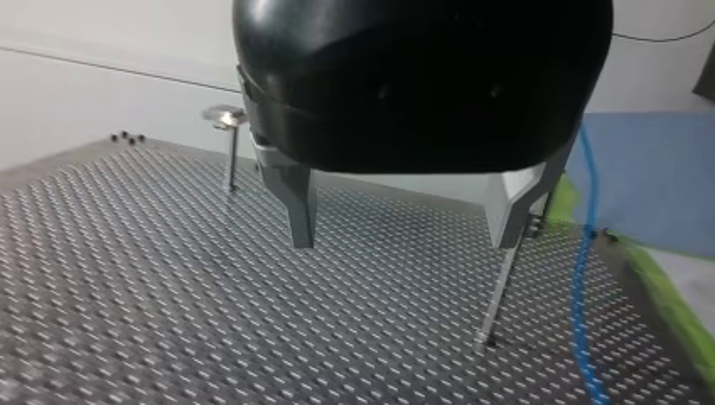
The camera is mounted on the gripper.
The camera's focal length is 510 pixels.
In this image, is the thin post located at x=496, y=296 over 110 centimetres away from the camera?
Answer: No.
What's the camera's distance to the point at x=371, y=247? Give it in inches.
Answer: 23.7 inches.
